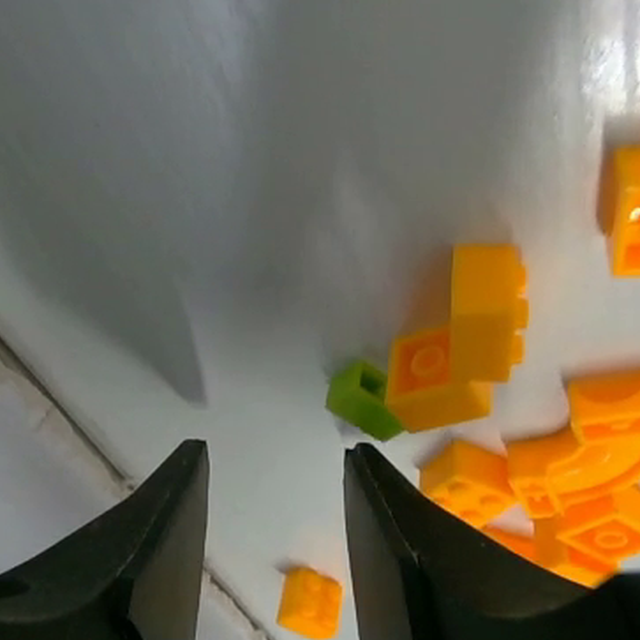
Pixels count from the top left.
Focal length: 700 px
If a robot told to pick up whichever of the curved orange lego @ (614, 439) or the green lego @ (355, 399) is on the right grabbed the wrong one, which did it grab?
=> the green lego
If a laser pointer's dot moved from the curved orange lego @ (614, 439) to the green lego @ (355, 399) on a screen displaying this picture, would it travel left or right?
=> left
